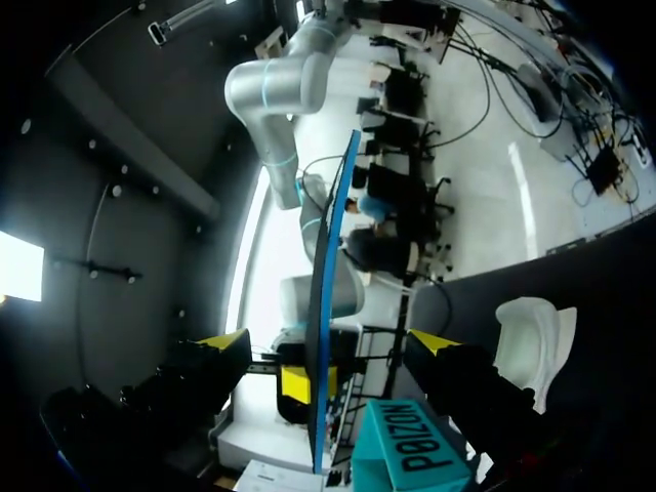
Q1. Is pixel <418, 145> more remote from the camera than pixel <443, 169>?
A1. yes

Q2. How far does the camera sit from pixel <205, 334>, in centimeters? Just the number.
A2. 284

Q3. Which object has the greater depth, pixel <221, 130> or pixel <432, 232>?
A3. pixel <221, 130>

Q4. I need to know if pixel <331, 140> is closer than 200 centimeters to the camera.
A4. no

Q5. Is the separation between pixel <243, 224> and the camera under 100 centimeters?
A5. no

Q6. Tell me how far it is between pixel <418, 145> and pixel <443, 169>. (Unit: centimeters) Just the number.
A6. 77

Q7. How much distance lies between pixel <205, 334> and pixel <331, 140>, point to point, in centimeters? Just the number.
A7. 399

